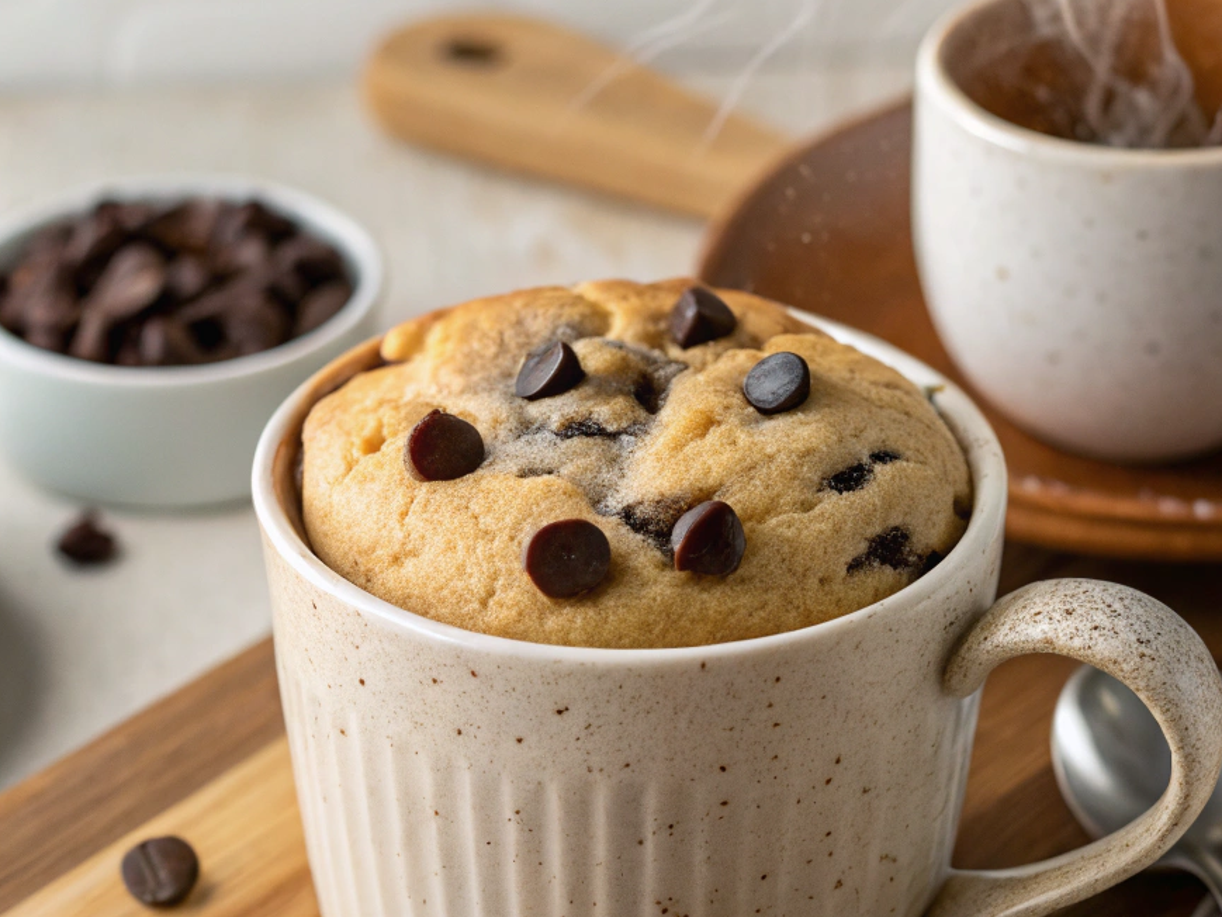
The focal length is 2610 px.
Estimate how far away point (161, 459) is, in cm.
45.8
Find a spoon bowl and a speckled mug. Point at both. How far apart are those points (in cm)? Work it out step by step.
Spoon bowl: at (1141, 768), depth ≈ 37.3 cm
Speckled mug: at (679, 793), depth ≈ 31.2 cm
Difference across the image ≈ 6.7 cm
Depth difference = 37.3 - 31.2 = 6.1 cm
Straight-line distance = √(difference across the image² + depth difference²) = √(6.7² + 6.1²) = 9.1 cm
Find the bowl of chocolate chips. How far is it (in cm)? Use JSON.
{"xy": [153, 328], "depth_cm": 45.5}
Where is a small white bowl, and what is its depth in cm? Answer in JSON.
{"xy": [145, 404], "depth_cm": 44.8}
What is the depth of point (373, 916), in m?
0.338
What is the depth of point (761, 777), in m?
0.313
